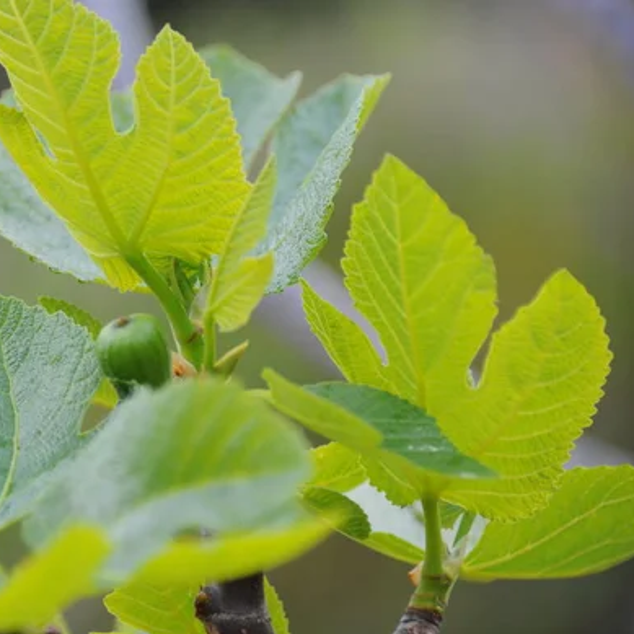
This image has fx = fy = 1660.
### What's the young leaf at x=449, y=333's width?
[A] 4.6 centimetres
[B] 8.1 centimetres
B

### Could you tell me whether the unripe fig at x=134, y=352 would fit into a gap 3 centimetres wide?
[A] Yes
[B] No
A

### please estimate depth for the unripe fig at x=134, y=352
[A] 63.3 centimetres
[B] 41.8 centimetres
B

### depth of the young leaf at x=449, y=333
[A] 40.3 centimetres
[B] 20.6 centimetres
A

